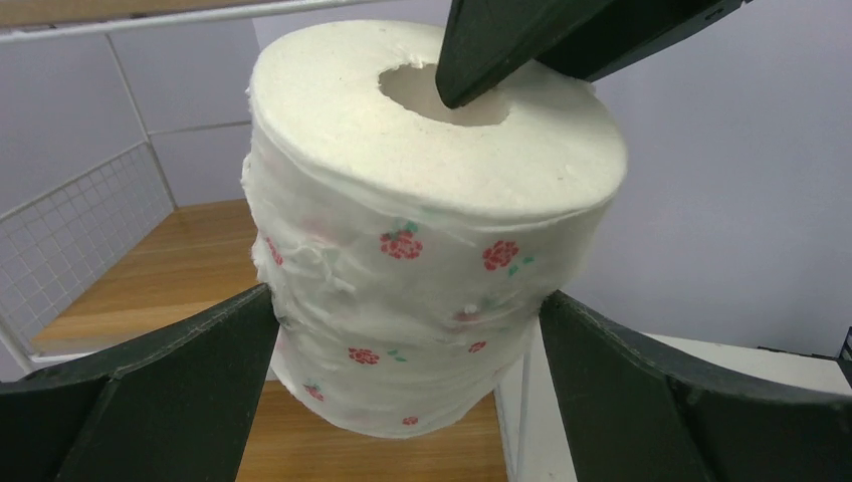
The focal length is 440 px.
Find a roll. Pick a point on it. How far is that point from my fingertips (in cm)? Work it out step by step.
Where the fingertips would meet: at (408, 296), depth ≈ 14.9 cm
Roll: at (427, 205), depth ≈ 8.8 cm
Forward = object depth − fingertip depth = 8.8 − 14.9 = -6.1 cm
Right of the fingertips ≈ 0.6 cm
Down from the fingertips ≈ -2.5 cm
Total distance = √(forward² + right² + down²) = √((-6.1)² + 0.6² + (-2.5)²) = 6.6 cm
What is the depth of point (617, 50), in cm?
14.3
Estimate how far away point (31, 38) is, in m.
0.170
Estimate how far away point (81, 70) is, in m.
0.402
